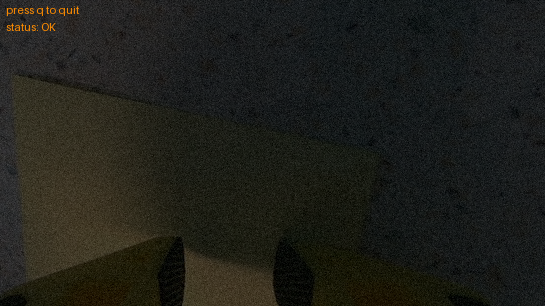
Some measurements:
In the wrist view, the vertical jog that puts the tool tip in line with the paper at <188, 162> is 0.8 inches up.
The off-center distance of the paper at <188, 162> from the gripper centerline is 0.4 inches left.
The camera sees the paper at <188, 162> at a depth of 3.7 inches.
